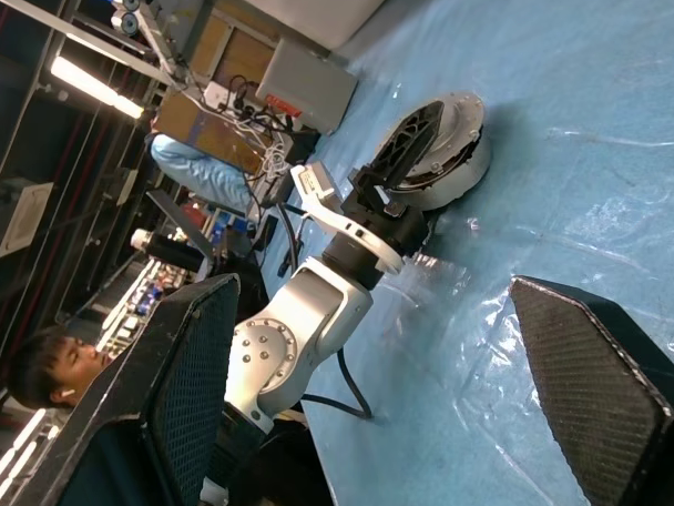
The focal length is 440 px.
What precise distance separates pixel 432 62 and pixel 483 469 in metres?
0.47

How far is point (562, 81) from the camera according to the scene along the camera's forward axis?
0.29 metres

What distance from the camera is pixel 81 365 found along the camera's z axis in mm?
1157

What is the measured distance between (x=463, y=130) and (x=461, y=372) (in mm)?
167

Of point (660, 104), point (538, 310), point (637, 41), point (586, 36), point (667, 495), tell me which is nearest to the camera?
point (667, 495)

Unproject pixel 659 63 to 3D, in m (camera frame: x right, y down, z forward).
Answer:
(0.164, -0.097, 0.224)

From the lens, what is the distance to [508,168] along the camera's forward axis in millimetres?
303

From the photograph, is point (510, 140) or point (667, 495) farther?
point (510, 140)

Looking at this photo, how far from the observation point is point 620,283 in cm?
19.3

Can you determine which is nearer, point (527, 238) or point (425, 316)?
point (527, 238)

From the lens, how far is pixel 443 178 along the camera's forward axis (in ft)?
1.04

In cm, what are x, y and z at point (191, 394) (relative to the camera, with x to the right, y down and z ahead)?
(-2.4, 2.3, 7.1)

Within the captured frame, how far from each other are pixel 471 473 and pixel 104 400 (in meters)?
0.21

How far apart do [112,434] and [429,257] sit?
307 millimetres

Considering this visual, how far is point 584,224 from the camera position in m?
0.22

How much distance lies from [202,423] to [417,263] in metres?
0.30

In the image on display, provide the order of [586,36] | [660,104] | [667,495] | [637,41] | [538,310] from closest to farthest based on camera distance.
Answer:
[667,495] < [538,310] < [660,104] < [637,41] < [586,36]

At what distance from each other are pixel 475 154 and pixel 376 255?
9.9cm

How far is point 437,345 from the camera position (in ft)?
0.95

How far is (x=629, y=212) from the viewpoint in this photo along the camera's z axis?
204 millimetres

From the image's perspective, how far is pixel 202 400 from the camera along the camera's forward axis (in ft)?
0.25

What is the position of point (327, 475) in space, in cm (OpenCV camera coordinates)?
(-0.7, 17.8, 34.9)

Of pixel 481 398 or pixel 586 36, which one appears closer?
pixel 481 398
